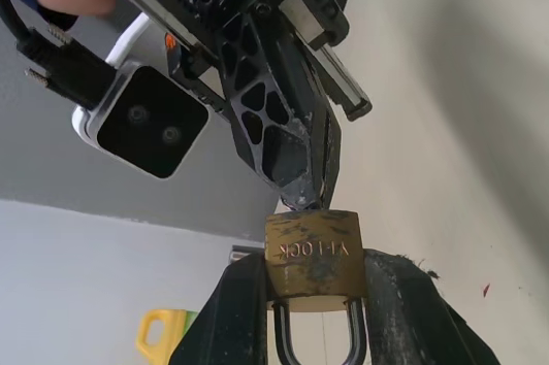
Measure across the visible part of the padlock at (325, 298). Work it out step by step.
True size ≈ 2.1 cm
Edges: (272, 303), (364, 296)
Size in the image = √((364 - 272)² + (303 - 296)²) = 92 px
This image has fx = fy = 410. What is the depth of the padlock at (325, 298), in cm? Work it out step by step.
Depth = focal length × true size / size in the image = 410 × 2.1 / 92 = 9.4 cm
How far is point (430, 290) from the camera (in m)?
0.073
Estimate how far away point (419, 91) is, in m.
0.283
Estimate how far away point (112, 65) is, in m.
0.155
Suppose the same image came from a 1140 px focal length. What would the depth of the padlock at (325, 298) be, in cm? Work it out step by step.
Depth = focal length × true size / size in the image = 1140 × 2.1 / 92 = 26.0 cm
